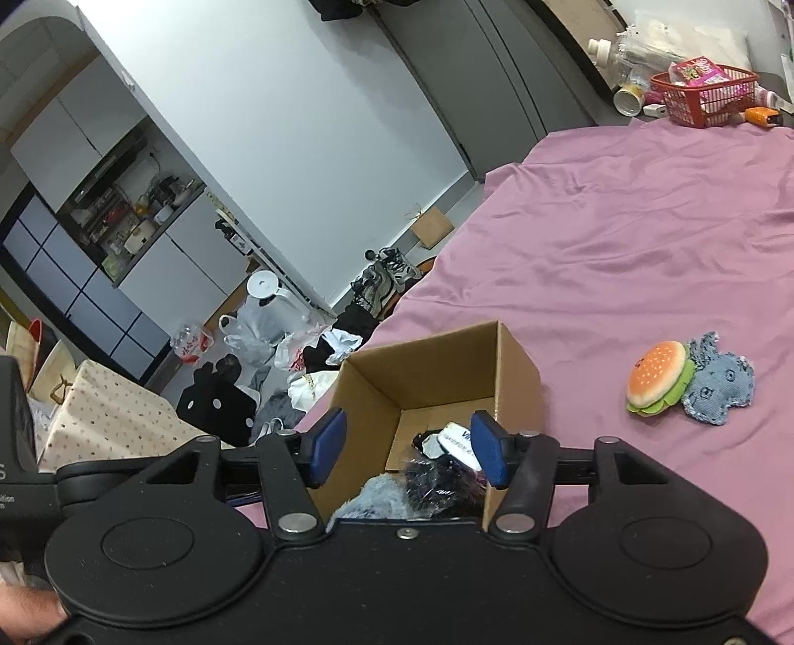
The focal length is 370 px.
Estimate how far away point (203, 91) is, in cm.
86.3
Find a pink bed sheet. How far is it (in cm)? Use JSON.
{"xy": [621, 240], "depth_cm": 32.6}
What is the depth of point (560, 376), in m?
0.29
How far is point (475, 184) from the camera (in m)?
1.56
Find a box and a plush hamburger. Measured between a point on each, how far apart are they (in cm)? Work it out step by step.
Box: pixel (431, 227), depth ≈ 139.6 cm
Plush hamburger: pixel (660, 377), depth ≈ 20.1 cm
Gap in the image plane ≈ 42.5 cm
Depth gap = 139.6 - 20.1 = 119.5 cm
Straight-line distance = √(gap in the image plane² + depth gap²) = √(42.5² + 119.5²) = 126.8 cm
